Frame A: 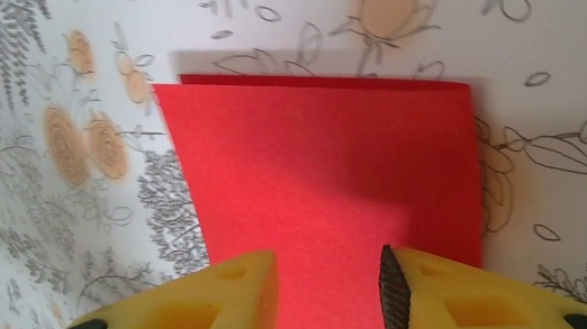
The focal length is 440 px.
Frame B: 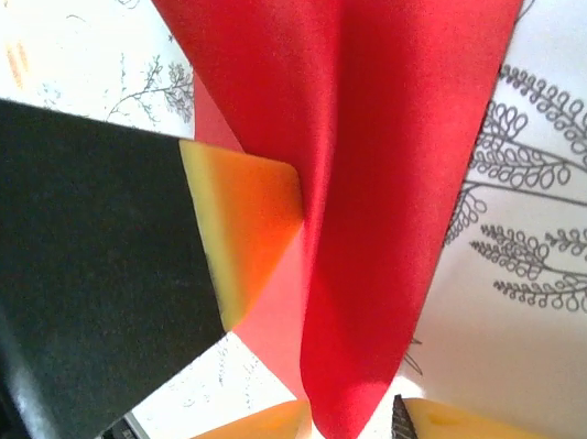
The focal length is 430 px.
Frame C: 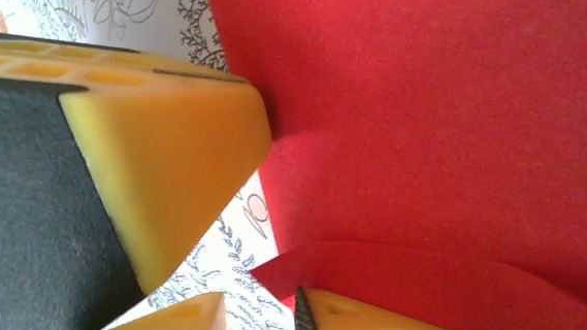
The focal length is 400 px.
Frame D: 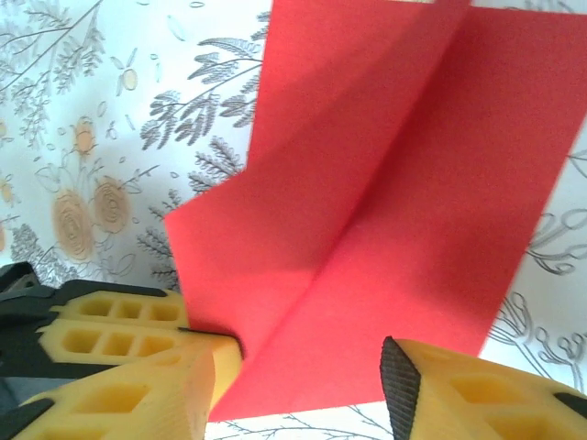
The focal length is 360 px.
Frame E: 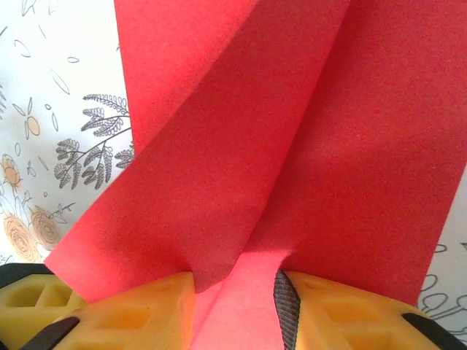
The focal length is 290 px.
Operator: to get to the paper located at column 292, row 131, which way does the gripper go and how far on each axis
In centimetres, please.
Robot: It's 1.3 centimeters to the right, 5.1 centimeters up and 0.2 centimeters forward.
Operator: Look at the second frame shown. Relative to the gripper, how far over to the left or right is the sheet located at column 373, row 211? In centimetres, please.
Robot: Looks like 0.4 centimeters to the right.
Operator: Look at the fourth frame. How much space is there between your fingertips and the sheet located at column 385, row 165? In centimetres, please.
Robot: Something like 6.1 centimeters.
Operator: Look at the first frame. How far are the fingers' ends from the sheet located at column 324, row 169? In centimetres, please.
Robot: It measures 2.7 centimeters.
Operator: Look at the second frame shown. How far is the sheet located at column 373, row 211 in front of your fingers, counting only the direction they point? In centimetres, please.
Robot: 1.3 centimeters or so.
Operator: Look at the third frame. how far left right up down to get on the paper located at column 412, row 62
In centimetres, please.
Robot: 2.2 centimeters to the right and 5.9 centimeters up, roughly.
